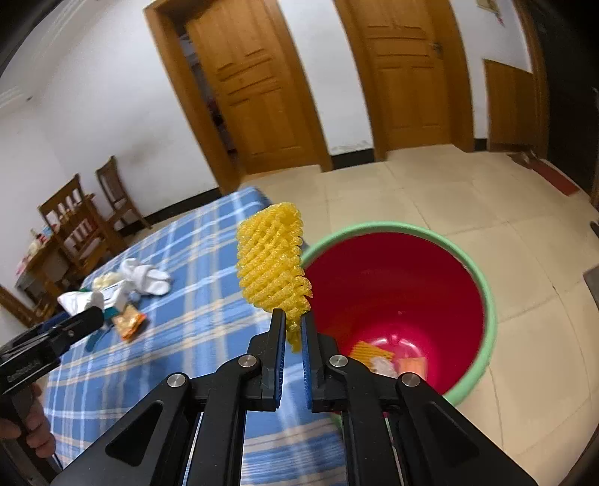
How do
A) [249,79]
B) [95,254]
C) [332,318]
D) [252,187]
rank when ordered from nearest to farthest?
1. [332,318]
2. [252,187]
3. [95,254]
4. [249,79]

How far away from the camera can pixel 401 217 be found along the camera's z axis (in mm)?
1110

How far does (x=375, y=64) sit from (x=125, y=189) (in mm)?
2610

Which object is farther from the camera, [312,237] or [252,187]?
[312,237]

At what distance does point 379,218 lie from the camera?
3.815 ft

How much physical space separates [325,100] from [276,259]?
168.8 cm

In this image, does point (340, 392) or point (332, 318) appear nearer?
point (340, 392)

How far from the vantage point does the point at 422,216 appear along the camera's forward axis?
106.3 centimetres

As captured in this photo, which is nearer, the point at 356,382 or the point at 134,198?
the point at 356,382

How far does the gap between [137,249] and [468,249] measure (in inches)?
47.24

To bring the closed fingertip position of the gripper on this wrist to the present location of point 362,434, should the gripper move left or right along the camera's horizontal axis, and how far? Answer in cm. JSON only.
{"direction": "right", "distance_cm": 1.6}

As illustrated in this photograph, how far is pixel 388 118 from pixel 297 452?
211.4cm

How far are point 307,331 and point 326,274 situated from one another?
222 mm

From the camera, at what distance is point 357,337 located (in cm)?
41.3

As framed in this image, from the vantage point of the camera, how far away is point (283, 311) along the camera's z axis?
11.4 cm

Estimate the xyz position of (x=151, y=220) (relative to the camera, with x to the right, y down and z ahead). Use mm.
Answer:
(-1557, -385, 2150)

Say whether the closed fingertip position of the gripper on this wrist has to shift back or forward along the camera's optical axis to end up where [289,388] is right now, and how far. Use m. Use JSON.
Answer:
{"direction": "forward", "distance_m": 0.020}

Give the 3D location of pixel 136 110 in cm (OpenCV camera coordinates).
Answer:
(-135.9, -125.0, 135.1)

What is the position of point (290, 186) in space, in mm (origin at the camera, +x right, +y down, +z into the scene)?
(-31, -531, 1737)

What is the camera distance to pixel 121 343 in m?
0.236

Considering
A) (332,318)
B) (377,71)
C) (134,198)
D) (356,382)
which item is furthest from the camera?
(134,198)

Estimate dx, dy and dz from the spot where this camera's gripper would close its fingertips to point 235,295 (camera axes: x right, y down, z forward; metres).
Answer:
(-0.064, 0.006, 0.110)

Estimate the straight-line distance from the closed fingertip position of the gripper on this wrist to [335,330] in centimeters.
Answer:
27.9

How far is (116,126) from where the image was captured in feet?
4.640

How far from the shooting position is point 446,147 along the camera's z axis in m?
1.607

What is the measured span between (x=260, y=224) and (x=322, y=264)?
0.185 metres

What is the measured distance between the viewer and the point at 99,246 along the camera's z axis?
1.196 m
